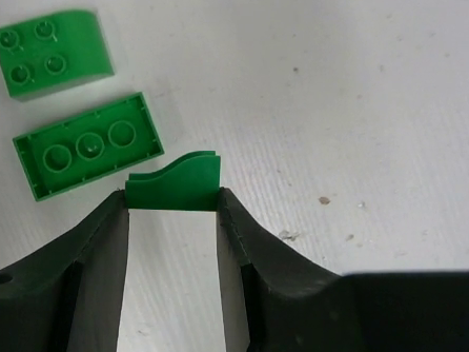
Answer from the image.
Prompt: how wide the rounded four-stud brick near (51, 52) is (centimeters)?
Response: Something like 3 centimeters.

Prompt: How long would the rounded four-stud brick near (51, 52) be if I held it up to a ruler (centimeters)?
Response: 5 centimeters.

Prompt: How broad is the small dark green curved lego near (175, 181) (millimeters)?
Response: Looks like 16 millimeters.

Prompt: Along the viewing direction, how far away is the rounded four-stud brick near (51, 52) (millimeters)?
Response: 186 millimeters.

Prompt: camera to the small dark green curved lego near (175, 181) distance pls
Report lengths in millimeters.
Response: Around 136 millimeters.

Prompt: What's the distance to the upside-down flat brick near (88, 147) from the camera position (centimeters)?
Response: Approximately 20 centimeters.

